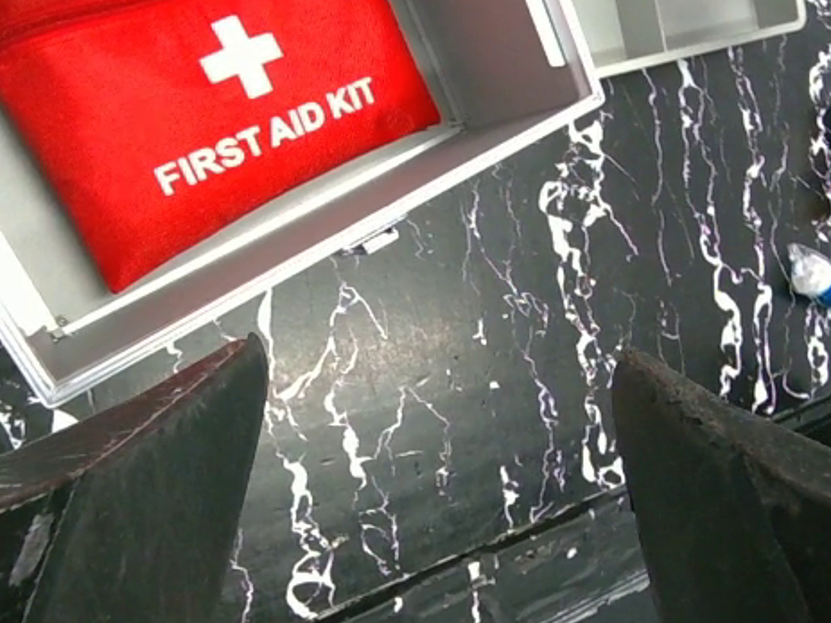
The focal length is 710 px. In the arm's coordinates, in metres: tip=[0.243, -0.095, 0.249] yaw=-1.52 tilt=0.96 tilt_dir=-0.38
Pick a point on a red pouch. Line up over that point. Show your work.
Red pouch: at (182, 72)
Going straight down, the gripper lands at: (205, 290)
Gap right in the picture ≈ -0.018 m
Gap up in the picture ≈ 0.097 m
Picture right, in the arm's axes = (cos(yaw), sin(yaw)) = (cos(-1.52), sin(-1.52)) = (0.051, -0.999)
Picture up, in the arm's axes = (-sin(yaw), cos(yaw)) = (0.999, 0.051)
Move = gap right × picture right + gap up × picture up = -0.018 × (0.051, -0.999) + 0.097 × (0.999, 0.051) = (0.096, 0.023) m
New position = tip + move = (0.243, -0.095) + (0.096, 0.023) = (0.339, -0.072) m
Length of the move = √(0.096² + 0.023²) = 0.099 m
Lined up already (within 0.02 m)? 0.099 ≥ 0.02, so no
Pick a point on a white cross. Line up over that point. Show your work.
White cross: at (243, 58)
Going straight down, the gripper lands at: (205, 290)
Gap right in the picture ≈ 0.008 m
Gap up in the picture ≈ 0.107 m
Picture right, in the arm's axes = (cos(yaw), sin(yaw)) = (cos(-1.52), sin(-1.52)) = (0.051, -0.999)
Picture up, in the arm's axes = (-sin(yaw), cos(yaw)) = (0.999, 0.051)
Move = gap right × picture right + gap up × picture up = 0.008 × (0.051, -0.999) + 0.107 × (0.999, 0.051) = (0.107, -0.003) m
New position = tip + move = (0.243, -0.095) + (0.107, -0.003) = (0.350, -0.098) m
Length of the move = √(0.107² + (-0.003)²) = 0.107 m
Lined up already (within 0.02 m)? 0.107 ≥ 0.02, so no
